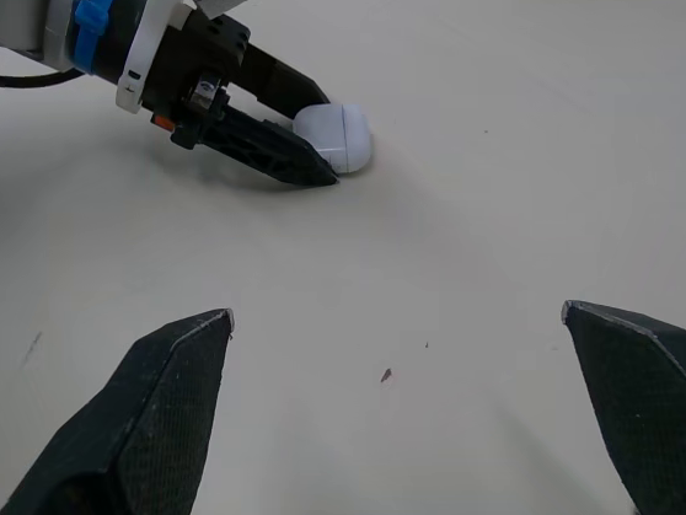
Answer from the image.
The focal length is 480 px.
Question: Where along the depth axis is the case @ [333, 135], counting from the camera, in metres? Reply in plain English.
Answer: Measured from the camera, the case @ [333, 135] is 0.275m away.

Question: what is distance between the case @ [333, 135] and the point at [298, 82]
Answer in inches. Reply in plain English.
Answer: The point at [298, 82] lies at a distance from the case @ [333, 135] of about 1.8in.

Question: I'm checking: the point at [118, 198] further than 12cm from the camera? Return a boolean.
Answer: True

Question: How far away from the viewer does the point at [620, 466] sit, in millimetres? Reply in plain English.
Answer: The distance from the camera to the point at [620, 466] is 80mm.

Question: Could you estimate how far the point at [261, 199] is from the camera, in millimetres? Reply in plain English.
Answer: In this image, the depth of the point at [261, 199] is roughly 269mm.

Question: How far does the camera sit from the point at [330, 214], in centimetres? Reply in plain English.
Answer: Looking through the camera, the point at [330, 214] is about 26.0cm away.

